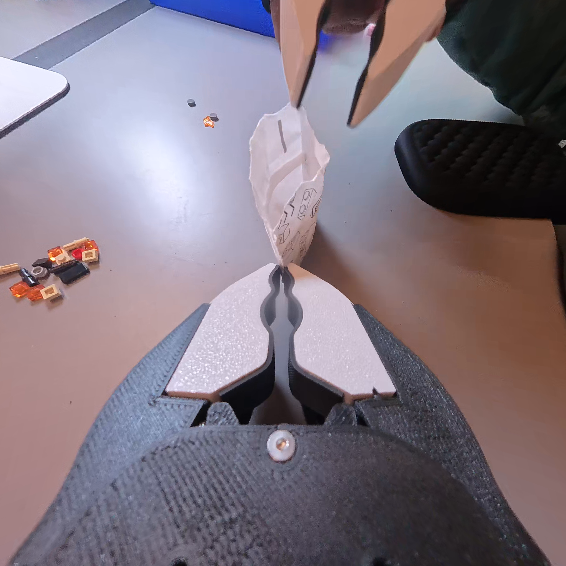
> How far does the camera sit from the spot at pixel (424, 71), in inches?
That's 13.9in.
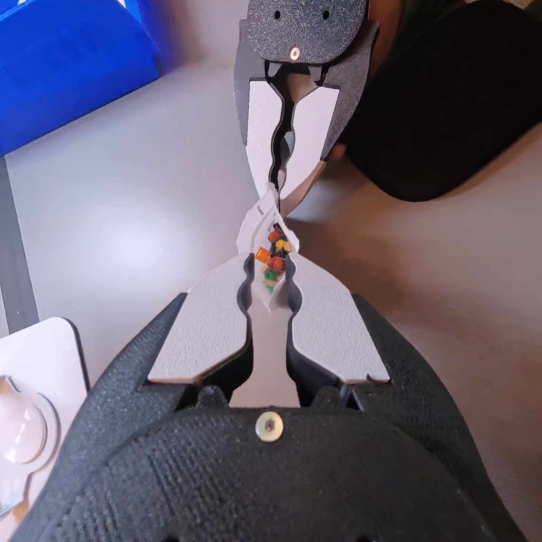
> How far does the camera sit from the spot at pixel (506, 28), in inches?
That's 7.7in.
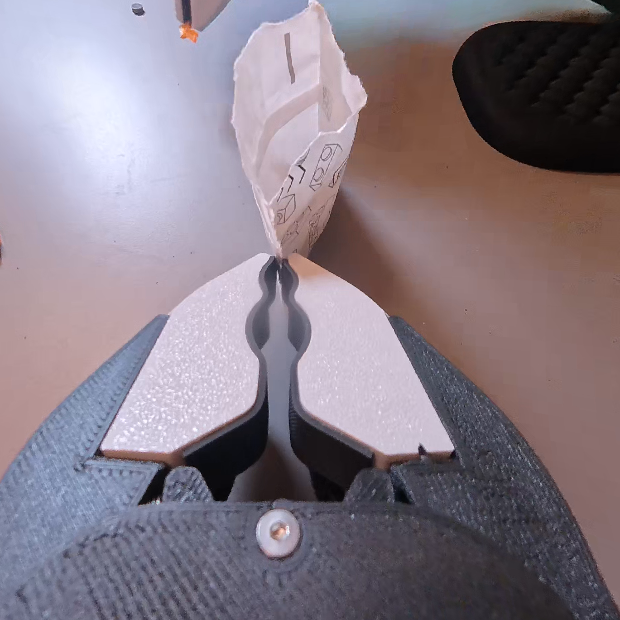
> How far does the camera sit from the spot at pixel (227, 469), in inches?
That's 2.9in.
